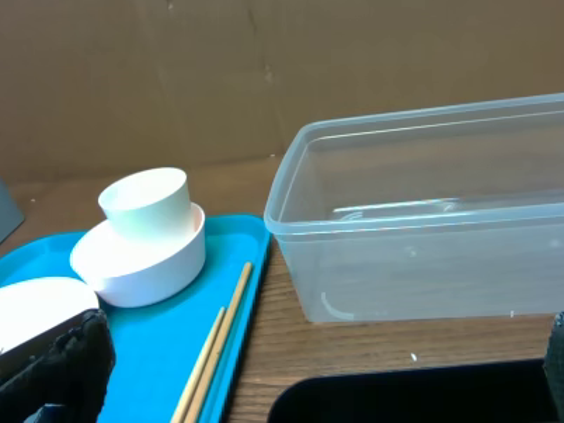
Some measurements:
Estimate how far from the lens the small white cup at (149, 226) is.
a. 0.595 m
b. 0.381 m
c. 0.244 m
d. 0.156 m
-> b
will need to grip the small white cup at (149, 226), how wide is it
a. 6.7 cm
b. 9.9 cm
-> a
